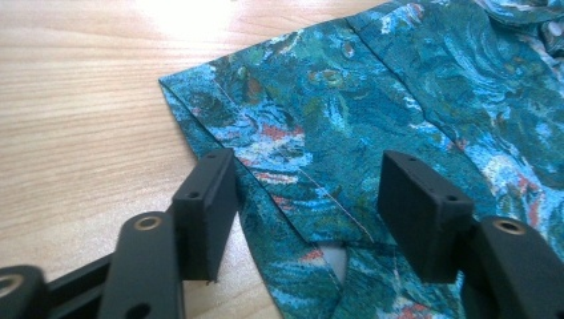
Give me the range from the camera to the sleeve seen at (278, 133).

12.6 cm

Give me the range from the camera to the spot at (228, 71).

13.7 cm

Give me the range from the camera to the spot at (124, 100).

12.0 cm

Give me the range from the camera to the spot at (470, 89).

16.3 cm

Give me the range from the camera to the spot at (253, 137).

12.3 cm

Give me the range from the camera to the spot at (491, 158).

13.8 cm

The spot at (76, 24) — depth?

13.6 cm

